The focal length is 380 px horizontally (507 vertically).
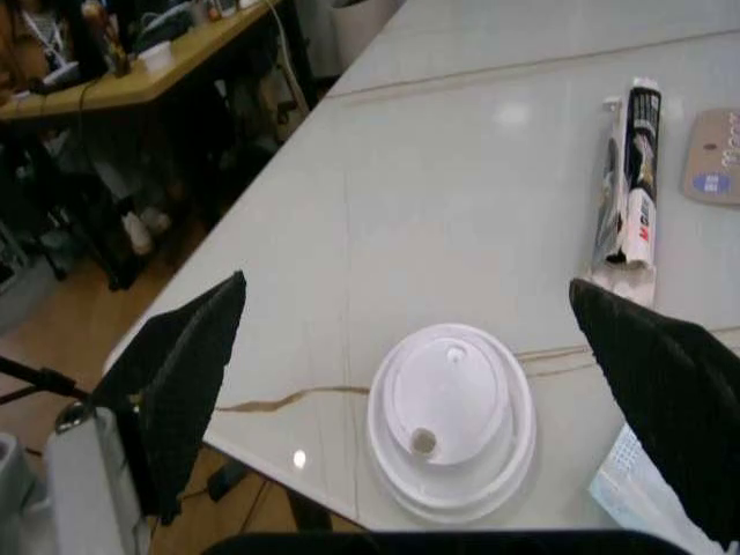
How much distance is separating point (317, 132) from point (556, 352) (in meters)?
0.378

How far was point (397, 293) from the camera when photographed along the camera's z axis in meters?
0.287

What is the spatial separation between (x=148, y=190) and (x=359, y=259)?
6.487 ft

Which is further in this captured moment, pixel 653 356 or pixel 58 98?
pixel 58 98

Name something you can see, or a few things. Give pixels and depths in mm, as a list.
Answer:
- lid (451, 423): 192 mm

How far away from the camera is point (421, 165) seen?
385 mm

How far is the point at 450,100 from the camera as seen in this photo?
45.8 cm

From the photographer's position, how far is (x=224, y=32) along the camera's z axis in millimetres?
1280

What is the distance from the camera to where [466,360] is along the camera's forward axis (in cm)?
21.0

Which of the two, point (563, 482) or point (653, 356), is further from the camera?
point (563, 482)

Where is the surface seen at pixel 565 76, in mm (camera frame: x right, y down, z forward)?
(224, -168, 419)

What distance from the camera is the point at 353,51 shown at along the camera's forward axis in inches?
87.98

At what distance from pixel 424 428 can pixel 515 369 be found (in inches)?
2.41

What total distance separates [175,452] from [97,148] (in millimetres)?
2107

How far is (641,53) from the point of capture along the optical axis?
1.341 feet

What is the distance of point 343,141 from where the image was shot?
0.467 metres

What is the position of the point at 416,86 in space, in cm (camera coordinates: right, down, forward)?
(6.8, -19.5, 51.0)
